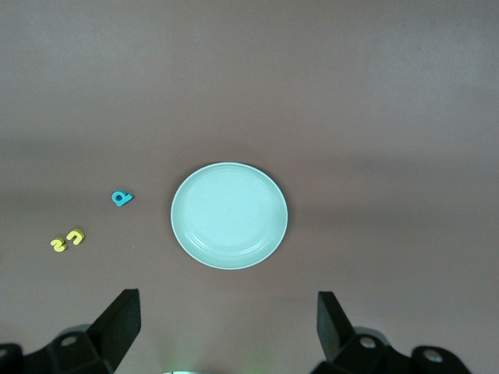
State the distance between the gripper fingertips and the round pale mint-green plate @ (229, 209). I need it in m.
0.37 m
